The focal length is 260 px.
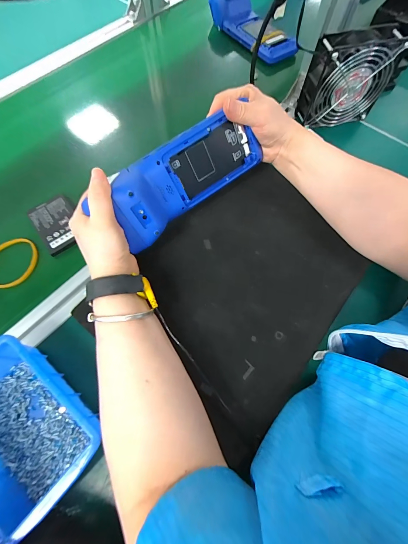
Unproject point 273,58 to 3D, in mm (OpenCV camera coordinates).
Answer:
(137, -422, 502)

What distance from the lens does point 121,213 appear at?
0.27 m

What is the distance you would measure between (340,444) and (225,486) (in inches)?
3.39

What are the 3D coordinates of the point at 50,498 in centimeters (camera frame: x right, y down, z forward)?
(-12.3, 18.1, 20.7)

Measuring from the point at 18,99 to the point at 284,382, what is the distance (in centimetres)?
65.4

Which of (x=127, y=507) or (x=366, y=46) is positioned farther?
(x=366, y=46)

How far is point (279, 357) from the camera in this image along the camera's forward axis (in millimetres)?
291

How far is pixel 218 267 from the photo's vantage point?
1.118 ft

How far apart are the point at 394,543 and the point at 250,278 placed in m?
0.25

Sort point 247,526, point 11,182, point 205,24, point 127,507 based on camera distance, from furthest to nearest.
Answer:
1. point 205,24
2. point 11,182
3. point 127,507
4. point 247,526

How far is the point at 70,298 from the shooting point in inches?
12.77

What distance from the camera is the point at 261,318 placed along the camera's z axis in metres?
0.31

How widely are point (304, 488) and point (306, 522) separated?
20 millimetres

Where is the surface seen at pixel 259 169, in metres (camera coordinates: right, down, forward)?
(0.078, -0.144, 0.359)

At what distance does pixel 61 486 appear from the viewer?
212 millimetres

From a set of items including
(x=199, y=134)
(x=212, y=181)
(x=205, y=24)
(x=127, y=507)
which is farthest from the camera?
(x=205, y=24)

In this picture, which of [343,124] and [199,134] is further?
[343,124]

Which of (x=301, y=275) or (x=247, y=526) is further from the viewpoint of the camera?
(x=301, y=275)

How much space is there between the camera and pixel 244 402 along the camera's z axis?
27.3cm

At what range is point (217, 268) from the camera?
0.34 metres

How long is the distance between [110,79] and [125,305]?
0.63 metres

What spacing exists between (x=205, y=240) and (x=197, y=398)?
19.2 cm

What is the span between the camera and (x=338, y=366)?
8.45 inches
